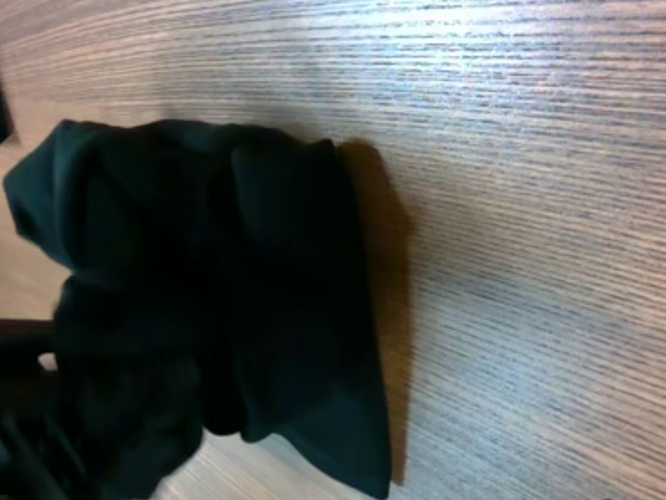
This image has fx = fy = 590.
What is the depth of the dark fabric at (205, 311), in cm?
23.7
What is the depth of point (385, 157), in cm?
20.6
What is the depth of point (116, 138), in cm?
23.5
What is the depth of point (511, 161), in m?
0.173
